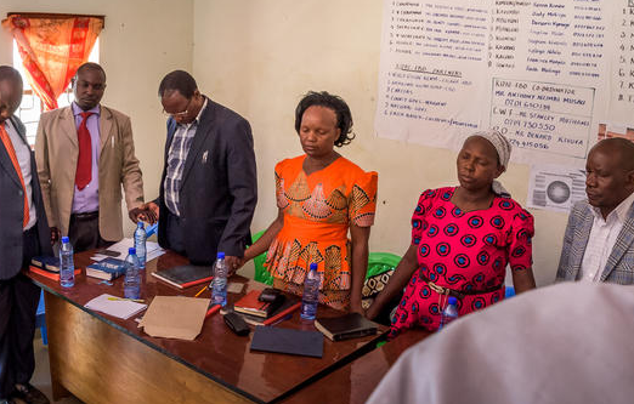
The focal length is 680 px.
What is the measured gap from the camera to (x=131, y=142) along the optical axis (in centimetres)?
433

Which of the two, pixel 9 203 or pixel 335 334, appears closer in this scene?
pixel 335 334

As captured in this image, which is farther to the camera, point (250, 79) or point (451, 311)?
point (250, 79)

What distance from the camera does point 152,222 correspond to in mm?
4457

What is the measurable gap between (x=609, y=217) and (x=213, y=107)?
7.58 ft

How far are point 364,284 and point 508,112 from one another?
1.58 metres

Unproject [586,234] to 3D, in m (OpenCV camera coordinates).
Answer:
(1.30, 0.18, 3.53)

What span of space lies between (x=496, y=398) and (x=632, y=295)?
0.14 meters

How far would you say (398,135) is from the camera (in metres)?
5.33

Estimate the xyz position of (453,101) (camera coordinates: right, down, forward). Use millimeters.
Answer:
(927, -672, 5045)

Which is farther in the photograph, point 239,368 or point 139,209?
point 139,209

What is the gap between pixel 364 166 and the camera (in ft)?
18.2

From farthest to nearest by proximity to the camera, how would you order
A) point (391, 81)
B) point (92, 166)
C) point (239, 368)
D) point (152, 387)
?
point (391, 81), point (92, 166), point (152, 387), point (239, 368)

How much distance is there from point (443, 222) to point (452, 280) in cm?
28

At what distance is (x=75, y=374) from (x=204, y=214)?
1262mm

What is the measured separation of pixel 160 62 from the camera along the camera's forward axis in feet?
21.2

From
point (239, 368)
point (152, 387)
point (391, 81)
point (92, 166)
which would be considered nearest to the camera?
point (239, 368)

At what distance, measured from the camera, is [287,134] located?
602cm

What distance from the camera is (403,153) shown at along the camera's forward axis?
532cm

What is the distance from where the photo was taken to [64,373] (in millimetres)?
3767

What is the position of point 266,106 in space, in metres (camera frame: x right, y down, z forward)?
(-0.46, -0.81, 6.14)

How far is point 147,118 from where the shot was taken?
6430mm

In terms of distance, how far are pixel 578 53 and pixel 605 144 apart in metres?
1.32
